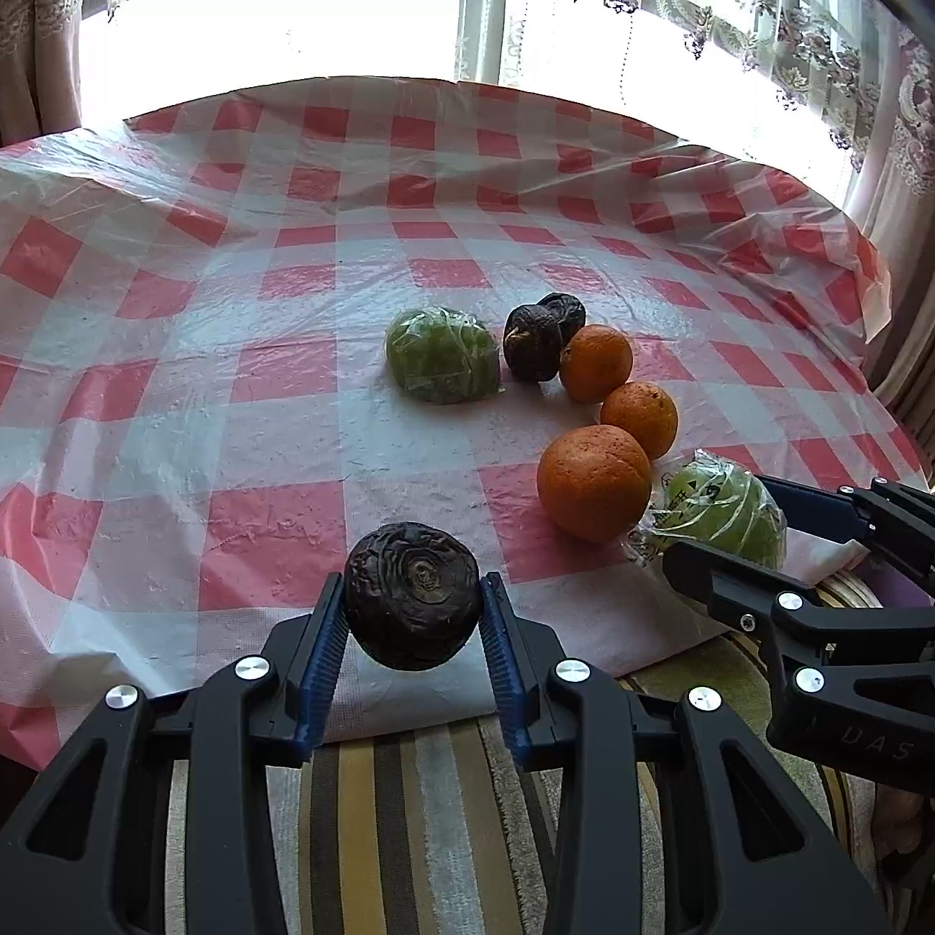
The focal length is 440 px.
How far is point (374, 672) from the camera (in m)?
0.131
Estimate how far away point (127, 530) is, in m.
0.158
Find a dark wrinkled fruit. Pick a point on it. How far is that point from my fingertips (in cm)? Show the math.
Where the fingertips would meet: at (416, 593), depth: about 13.1 cm
Dark wrinkled fruit: at (412, 595), depth: about 10.5 cm
Ahead = object depth - fingertip depth = 10.5 - 13.1 = -2.6 cm
Right of the fingertips: about -0.1 cm
Down from the fingertips: about -0.6 cm
Straight-line distance = sqrt(ahead^2 + right^2 + down^2) = sqrt((-2.6)^2 + (-0.1)^2 + (-0.6)^2) = 2.7 cm
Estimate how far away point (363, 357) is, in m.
0.236
